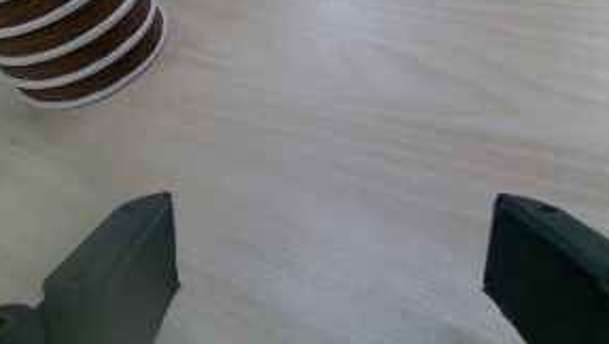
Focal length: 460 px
Input: Is point column 113, row 9 in front of point column 512, row 296, as seen from the camera?
[A] No
[B] Yes
Output: A
Input: the depth at point column 431, row 164?
[A] 6.6 in
[B] 9.6 in
[C] 4.5 in
[D] 3.1 in
Output: A
Input: Range to point column 158, row 258?
[A] 6.5 in
[B] 3.5 in
Output: B
Input: Point column 376, row 338 closer than point column 96, row 102?
[A] Yes
[B] No
Output: A
Input: How far back from the lens is point column 149, row 7?
[A] 31.6 in
[B] 9.0 in
[C] 4.8 in
[D] 16.9 in
Output: B
